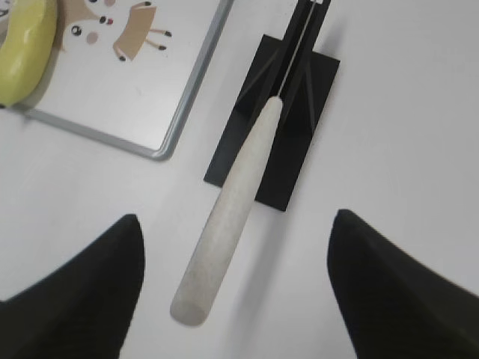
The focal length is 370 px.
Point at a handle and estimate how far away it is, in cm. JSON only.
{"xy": [198, 288], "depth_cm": 16.7}
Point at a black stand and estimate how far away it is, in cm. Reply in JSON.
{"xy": [304, 93], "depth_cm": 24.8}
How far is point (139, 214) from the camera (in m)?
0.320
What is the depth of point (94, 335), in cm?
8.2
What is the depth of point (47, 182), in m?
0.325
